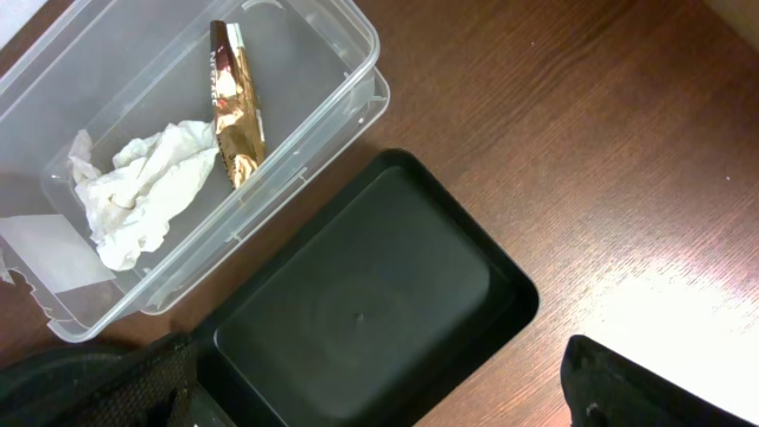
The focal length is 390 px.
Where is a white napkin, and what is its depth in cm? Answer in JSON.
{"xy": [141, 189], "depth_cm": 33.7}
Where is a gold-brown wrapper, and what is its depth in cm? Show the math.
Position in the image: (235, 113)
Endpoints: (214, 106), (256, 99)
Apparent size = √((256 − 214)² + (106 − 99)²) = 43 px
Actual size ≈ 3.8 cm
Depth = focal length × actual size / apparent size = 390 × 3.8 / 43 = 34.5 cm
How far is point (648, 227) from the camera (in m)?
0.343
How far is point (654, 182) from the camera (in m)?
0.344
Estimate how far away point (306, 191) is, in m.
0.369
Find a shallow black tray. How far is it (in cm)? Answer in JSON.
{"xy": [369, 295], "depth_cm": 36.2}
